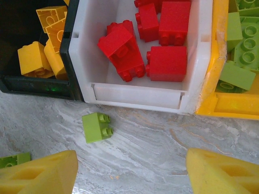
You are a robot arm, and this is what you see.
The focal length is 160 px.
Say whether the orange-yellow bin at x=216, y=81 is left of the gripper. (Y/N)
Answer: N
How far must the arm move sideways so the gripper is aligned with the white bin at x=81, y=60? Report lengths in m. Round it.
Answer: Something like 0.05 metres left.
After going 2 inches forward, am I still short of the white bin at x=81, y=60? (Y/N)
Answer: Y
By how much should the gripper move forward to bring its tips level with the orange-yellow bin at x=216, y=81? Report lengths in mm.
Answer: I'd say 50 millimetres.
